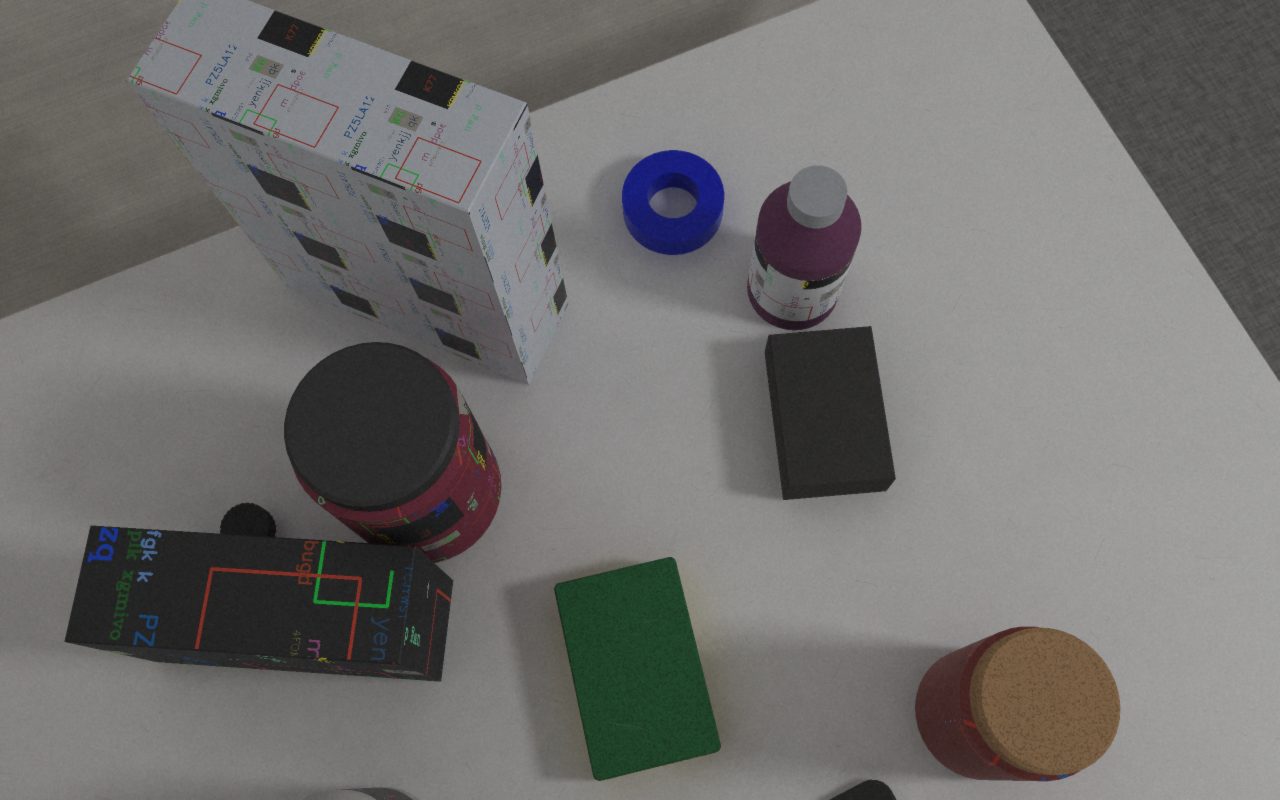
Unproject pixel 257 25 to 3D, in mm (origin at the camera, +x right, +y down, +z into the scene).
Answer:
(-171, -168, 504)

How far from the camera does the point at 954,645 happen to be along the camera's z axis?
630 millimetres

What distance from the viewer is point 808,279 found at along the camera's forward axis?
62.0 centimetres

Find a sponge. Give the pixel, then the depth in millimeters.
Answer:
(636, 669), 603 millimeters

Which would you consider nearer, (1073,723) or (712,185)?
(1073,723)

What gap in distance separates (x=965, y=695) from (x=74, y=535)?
50.5 centimetres

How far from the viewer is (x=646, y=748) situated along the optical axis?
59.0 cm

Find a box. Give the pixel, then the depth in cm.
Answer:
[366, 177], 48.4 cm

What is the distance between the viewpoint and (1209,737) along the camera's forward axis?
0.611 meters

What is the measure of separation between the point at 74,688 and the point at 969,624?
1.654 ft

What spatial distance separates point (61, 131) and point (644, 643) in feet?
1.741

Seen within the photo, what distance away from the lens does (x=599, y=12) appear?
0.894m

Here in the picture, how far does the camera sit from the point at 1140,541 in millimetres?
646

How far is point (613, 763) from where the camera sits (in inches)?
23.16

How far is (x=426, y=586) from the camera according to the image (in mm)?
578

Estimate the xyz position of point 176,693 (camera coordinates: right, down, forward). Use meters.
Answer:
(-0.260, 0.164, 0.631)

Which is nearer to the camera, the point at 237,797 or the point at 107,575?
the point at 107,575

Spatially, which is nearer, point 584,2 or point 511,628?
point 511,628

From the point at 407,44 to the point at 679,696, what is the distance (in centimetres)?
51.9
